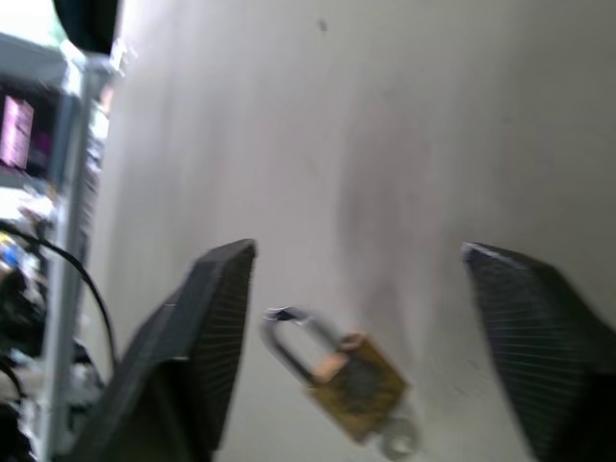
**Which one's further back, the padlock at pixel (355, 384) or the spot at (548, 325)?**
the padlock at pixel (355, 384)

**How far apart are the padlock at pixel (355, 384) and the key at pixel (395, 442) in real space, point to point? Roughly is fine.**
21 millimeters

**At what distance from the camera does the key at pixel (395, 442) appear? Roughly is fine.**
109 millimeters

**Check whether the spot at (179, 87) lies at a greater depth than the spot at (493, 40).**
yes

**Give me the direct distance from the spot at (501, 331) to the spot at (548, 325). Roughly is fine.**
14 millimeters

**Who's closer to the camera, the spot at (466, 49) or the spot at (501, 331)?**
the spot at (501, 331)

